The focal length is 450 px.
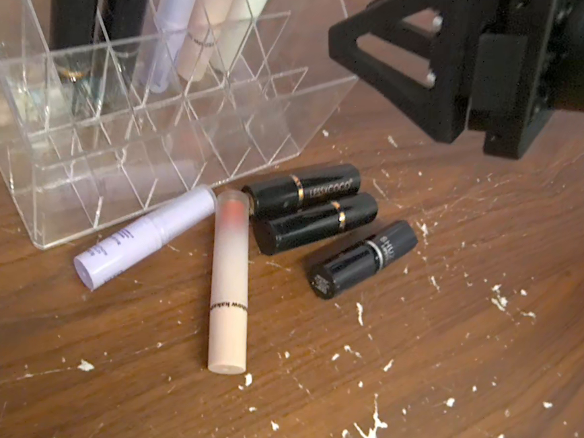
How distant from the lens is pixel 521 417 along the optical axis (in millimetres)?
310

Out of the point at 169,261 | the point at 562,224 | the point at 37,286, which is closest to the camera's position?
the point at 37,286

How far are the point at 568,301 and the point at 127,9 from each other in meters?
0.363

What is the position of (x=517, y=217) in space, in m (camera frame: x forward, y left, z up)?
(0.403, -0.172, -0.001)

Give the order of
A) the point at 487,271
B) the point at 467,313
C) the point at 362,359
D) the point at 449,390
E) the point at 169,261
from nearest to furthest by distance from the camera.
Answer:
the point at 169,261 → the point at 362,359 → the point at 449,390 → the point at 467,313 → the point at 487,271

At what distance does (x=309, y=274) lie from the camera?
0.270 m

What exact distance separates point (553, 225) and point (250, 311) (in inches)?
11.54

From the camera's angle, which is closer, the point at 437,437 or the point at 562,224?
the point at 437,437

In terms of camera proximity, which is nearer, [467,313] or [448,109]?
[448,109]

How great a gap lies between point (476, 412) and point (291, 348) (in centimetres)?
12.6

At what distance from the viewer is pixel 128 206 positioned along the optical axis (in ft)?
0.742

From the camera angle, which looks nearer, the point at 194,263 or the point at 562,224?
the point at 194,263

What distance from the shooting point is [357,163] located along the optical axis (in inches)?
13.40

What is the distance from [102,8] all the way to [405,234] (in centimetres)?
21.1

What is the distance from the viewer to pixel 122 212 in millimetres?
227

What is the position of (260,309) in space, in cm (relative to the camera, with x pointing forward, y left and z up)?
(24.9, 1.8, -4.8)

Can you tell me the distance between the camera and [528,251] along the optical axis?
389mm

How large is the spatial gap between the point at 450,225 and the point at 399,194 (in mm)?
45

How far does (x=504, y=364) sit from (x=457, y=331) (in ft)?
0.126

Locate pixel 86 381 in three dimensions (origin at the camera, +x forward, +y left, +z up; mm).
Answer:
(188, 93, -69)

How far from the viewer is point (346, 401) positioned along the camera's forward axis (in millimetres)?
251

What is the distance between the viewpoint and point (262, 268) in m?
0.261

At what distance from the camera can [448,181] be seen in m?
0.380
